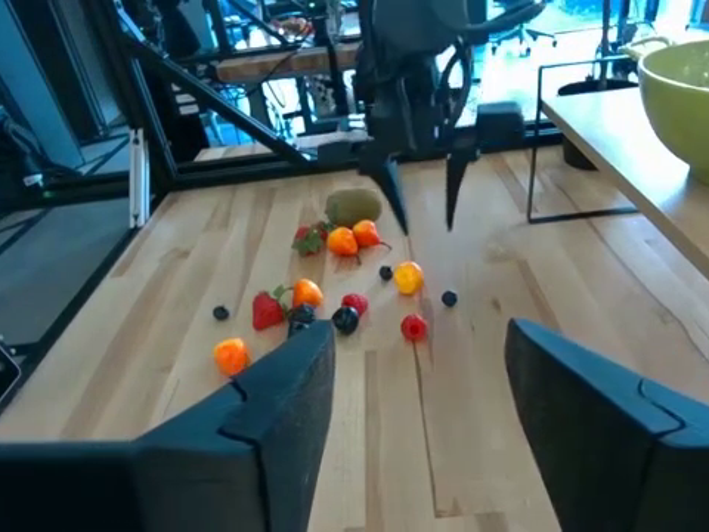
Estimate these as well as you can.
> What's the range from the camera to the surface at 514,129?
391 mm
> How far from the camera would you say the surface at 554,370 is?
80 mm
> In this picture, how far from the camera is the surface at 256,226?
653 mm
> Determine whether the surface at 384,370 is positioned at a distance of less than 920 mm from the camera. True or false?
True
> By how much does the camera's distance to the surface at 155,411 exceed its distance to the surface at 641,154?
66 mm
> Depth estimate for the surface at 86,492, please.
37 mm
